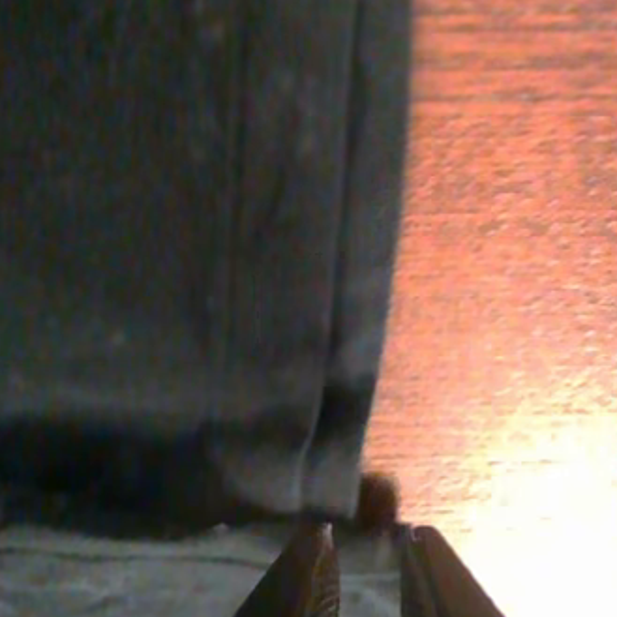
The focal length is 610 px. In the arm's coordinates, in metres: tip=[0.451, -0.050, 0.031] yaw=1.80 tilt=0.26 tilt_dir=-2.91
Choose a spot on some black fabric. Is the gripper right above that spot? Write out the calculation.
Black fabric: pixel (85, 182)
Spot straight below the gripper: (366, 464)
Gap right in the picture ≈ -0.056 m
Gap up in the picture ≈ 0.059 m
Picture right, in the arm's axes = (cos(yaw), sin(yaw)) = (cos(1.80), sin(1.80)) = (-0.227, 0.974)
Picture up, in the arm's axes = (-sin(yaw), cos(yaw)) = (-0.974, -0.227)
Move = gap right × picture right + gap up × picture up = -0.056 × (-0.227, 0.974) + 0.059 × (-0.974, -0.227) = (-0.045, -0.068) m
New position = tip + move = (0.451, -0.050) + (-0.045, -0.068) = (0.406, -0.118) m
Distance to move = √((-0.045)² + (-0.068)²) = 0.082 m
Lined up (within 0.02 m)? 0.082 ≥ 0.02, so no
